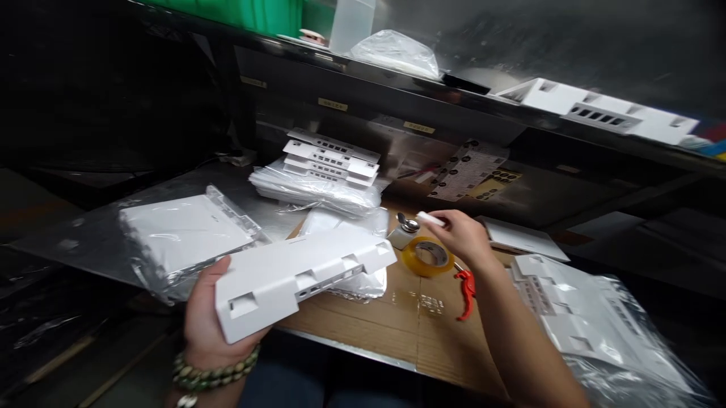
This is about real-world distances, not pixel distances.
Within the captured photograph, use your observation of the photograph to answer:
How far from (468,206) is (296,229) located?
1.791 ft

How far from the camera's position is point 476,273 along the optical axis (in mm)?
265

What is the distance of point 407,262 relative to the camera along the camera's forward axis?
0.412 meters

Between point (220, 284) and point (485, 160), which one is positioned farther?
point (485, 160)

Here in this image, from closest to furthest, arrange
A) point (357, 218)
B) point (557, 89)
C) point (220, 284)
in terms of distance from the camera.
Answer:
point (220, 284) < point (557, 89) < point (357, 218)

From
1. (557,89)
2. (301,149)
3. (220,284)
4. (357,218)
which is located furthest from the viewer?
(357,218)

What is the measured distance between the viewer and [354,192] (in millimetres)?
436

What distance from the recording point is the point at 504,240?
508 mm

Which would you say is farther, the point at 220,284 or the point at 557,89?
the point at 557,89

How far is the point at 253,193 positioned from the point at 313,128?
32.0cm

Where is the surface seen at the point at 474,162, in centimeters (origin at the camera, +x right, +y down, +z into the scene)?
(27.7, -14.0, 43.1)

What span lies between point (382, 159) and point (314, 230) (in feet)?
1.284

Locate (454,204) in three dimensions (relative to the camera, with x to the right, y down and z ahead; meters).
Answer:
(0.316, -0.003, 0.596)

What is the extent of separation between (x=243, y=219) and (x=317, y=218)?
0.167 metres

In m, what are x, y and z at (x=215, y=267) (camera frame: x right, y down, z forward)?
(-0.167, 0.096, 0.205)

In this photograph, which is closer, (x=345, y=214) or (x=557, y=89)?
(x=557, y=89)

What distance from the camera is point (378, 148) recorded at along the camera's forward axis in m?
0.576

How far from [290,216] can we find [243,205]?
0.463 ft

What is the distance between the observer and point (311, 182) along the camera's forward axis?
0.432 metres

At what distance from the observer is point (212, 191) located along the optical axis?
445 mm

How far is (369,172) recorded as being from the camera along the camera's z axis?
0.415 meters

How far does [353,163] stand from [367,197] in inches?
4.33

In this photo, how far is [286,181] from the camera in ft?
1.401
